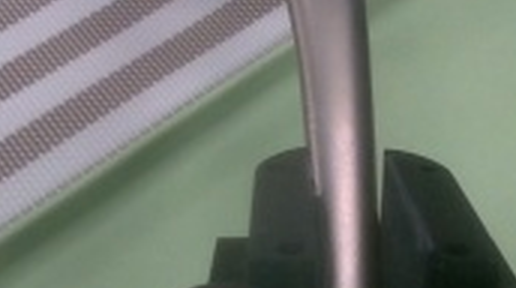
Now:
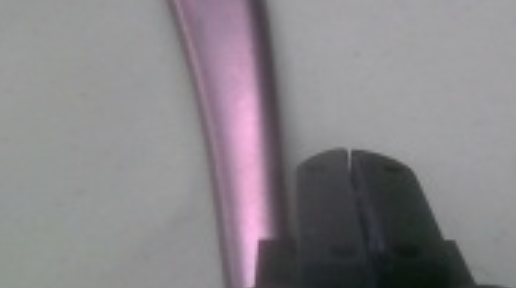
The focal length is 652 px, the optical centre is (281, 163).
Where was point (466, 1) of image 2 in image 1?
out of view
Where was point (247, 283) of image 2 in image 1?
out of view
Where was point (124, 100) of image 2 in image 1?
hidden
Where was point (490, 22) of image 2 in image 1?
out of view
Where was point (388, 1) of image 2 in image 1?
out of view
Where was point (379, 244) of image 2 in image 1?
on the gripper
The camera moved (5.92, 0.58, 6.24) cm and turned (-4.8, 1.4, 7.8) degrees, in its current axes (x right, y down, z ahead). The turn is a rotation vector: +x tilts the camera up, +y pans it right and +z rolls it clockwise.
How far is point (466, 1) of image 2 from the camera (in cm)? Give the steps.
Same point in image 1: out of view, so can't triangulate
Depth by eye ≈ 13.2 cm
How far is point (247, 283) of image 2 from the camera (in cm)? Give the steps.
Same point in image 1: out of view, so can't triangulate
Depth by eye ≈ 10.5 cm
